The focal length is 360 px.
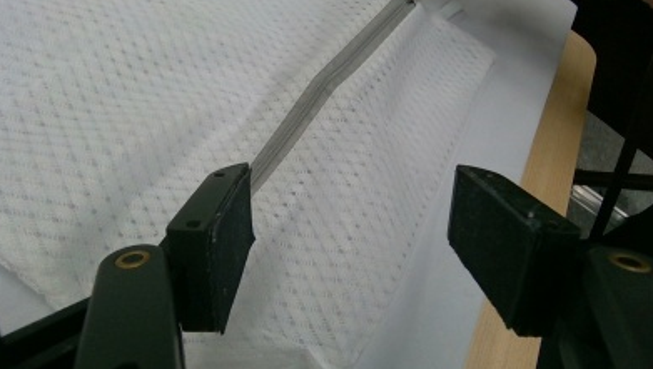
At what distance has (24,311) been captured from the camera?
123 millimetres

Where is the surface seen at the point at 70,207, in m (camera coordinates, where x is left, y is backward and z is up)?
(0.101, -0.140, -0.009)

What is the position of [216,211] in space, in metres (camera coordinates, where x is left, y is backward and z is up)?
(0.024, -0.077, -0.006)

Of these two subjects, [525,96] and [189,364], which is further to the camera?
[525,96]

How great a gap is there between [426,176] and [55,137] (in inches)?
7.08

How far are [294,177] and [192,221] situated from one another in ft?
0.347

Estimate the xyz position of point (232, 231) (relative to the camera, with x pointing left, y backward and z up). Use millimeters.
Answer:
(22, -85, -11)

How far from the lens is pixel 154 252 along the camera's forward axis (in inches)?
2.69

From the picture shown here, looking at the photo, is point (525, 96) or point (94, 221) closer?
point (94, 221)

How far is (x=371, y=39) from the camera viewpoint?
240 millimetres

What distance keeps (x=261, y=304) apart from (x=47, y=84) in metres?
0.138

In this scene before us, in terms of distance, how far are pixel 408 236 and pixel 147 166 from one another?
127mm

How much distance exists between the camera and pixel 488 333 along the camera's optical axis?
0.181m

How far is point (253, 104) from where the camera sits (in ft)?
0.616

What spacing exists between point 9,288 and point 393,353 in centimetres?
15.0

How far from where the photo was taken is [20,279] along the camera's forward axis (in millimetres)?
126

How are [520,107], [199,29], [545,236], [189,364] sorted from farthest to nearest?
[520,107], [199,29], [189,364], [545,236]

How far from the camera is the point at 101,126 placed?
0.156 meters

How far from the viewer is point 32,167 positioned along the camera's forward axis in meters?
0.140

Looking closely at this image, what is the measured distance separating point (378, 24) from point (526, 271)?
21.7 cm

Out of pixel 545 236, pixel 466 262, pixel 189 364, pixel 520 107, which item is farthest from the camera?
pixel 520 107

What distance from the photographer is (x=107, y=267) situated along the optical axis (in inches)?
2.51
